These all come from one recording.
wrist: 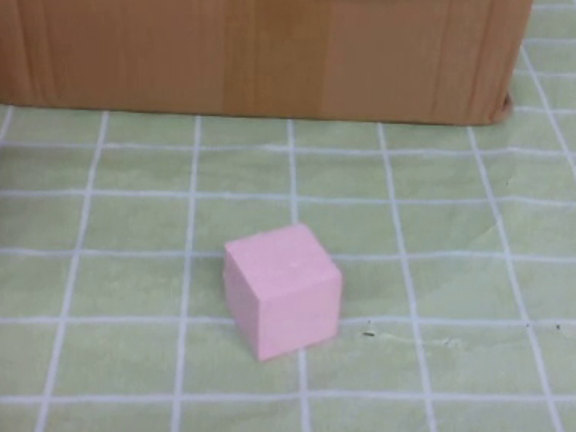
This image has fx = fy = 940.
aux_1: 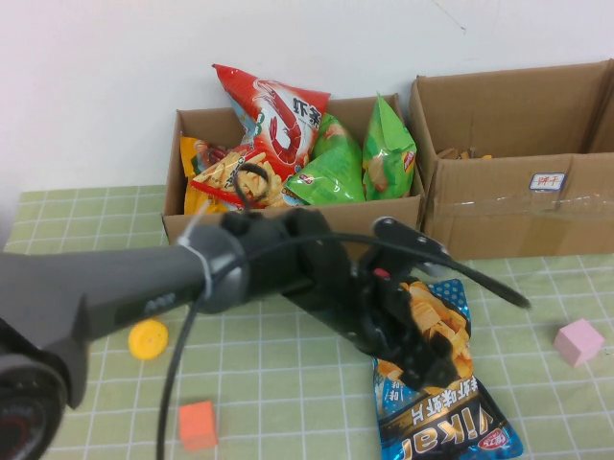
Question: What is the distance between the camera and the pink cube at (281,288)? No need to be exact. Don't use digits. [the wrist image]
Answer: Forty centimetres.

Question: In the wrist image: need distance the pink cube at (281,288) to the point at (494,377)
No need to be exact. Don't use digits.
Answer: Eleven centimetres.

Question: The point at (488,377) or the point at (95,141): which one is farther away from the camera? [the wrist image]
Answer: The point at (95,141).

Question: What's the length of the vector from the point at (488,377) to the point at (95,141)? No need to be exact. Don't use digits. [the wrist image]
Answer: Twenty-six centimetres.

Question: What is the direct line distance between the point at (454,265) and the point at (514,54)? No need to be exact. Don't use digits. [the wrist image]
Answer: Fourteen centimetres.

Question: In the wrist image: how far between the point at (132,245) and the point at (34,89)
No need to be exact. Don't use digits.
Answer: Fourteen centimetres.

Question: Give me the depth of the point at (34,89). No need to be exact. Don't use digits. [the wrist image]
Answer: Fifty-five centimetres.

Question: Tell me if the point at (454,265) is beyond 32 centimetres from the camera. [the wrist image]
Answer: Yes.

